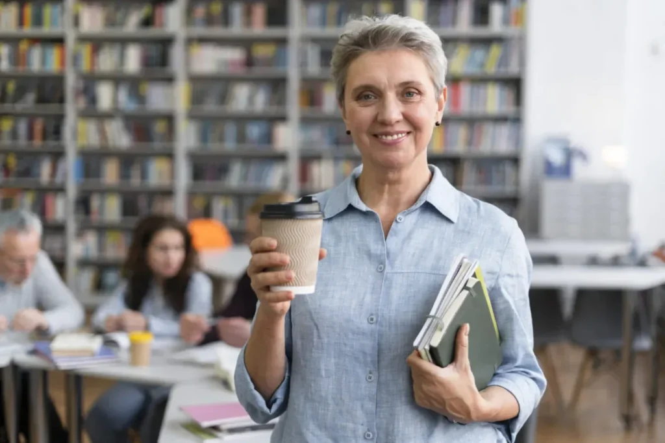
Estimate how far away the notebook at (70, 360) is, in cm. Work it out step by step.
Edges: (32, 351), (118, 358)
True span ≈ 30.1 cm
Apparent span = √((118 - 32)² + (358 - 351)²) = 86 px
Focal length ≈ 760 px
Depth = focal length · true span / apparent span = 760 · 30.1 / 86 = 266.0 cm
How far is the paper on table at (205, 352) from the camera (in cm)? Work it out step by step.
Edges: (170, 357), (238, 351)
True span ≈ 23.9 cm
Apparent span = √((238 - 170)² + (357 - 351)²) = 68 px
Depth = focal length · true span / apparent span = 760 · 23.9 / 68 = 267.1 cm
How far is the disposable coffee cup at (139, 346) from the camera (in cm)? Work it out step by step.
Edges: (140, 330), (140, 366)
True span ≈ 12.3 cm
Apparent span = 366 - 330 = 36 px
Depth = focal length · true span / apparent span = 760 · 12.3 / 36 = 259.7 cm
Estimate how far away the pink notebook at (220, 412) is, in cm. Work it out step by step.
Edges: (180, 408), (250, 421)
True span ≈ 18.3 cm
Apparent span = √((250 - 180)² + (421 - 408)²) = 71 px
Depth = focal length · true span / apparent span = 760 · 18.3 / 71 = 195.9 cm
